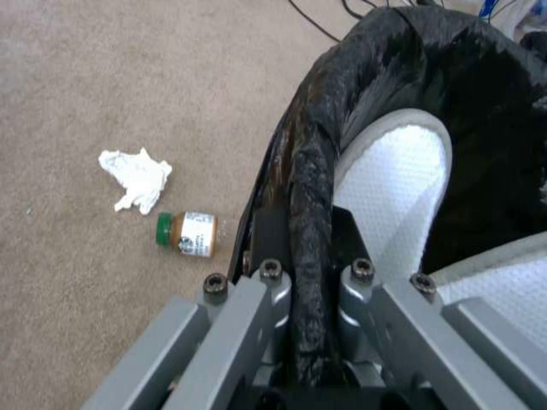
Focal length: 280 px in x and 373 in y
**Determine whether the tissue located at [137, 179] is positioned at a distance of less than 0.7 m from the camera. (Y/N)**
Y.

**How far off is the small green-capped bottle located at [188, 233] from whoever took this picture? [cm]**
Close to 43.2 cm.

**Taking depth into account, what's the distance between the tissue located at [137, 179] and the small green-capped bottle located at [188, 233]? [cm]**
Estimated: 13.0 cm.

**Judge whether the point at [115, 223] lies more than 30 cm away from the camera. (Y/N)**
Y.

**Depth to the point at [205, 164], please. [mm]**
Close to 561 mm.

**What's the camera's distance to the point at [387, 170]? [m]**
The camera is 0.174 m from the point at [387, 170].

